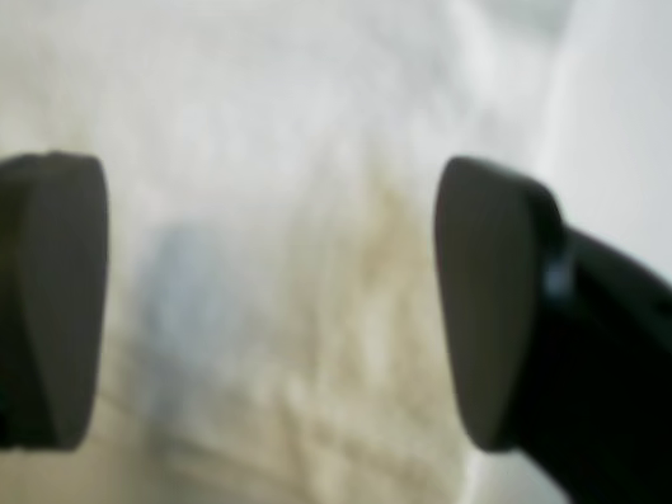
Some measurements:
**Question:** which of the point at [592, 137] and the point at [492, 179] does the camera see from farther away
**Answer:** The point at [592, 137].

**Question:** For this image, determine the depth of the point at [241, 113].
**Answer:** 0.139 m.

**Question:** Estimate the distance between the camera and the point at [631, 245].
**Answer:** 0.118 m.

